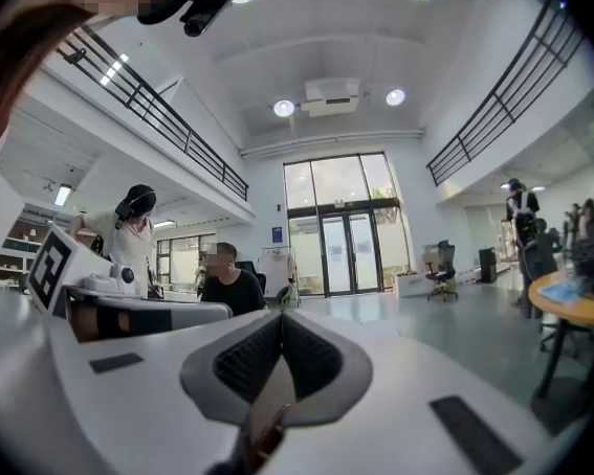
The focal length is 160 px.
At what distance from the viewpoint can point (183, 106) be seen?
82.38 inches

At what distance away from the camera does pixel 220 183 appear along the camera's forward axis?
293.3 cm

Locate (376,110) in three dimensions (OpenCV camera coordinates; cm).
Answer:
(267.6, -408.3, 400.4)

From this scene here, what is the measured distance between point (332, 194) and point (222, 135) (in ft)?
11.764

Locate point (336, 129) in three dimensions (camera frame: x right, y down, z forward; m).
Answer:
(1.302, -3.382, 4.303)

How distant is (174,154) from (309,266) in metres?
3.928

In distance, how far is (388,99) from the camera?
9.822 feet

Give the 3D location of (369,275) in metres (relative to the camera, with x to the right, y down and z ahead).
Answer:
(2.057, 1.093, 4.289)

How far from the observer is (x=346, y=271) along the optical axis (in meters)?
4.322

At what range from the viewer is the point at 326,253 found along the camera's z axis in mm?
4420

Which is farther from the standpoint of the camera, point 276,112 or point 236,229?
point 236,229

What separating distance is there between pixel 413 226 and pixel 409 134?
298.6 centimetres

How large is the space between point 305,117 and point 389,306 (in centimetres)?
556.1

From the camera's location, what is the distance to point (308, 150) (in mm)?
4610

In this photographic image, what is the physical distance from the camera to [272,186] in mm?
4589

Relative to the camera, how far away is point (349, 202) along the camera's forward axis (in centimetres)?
451.6

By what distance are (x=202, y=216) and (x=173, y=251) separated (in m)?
2.432

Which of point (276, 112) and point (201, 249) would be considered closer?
point (276, 112)

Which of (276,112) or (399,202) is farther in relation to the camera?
(399,202)

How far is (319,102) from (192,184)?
370.4 centimetres

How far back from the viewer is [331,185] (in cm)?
466.8
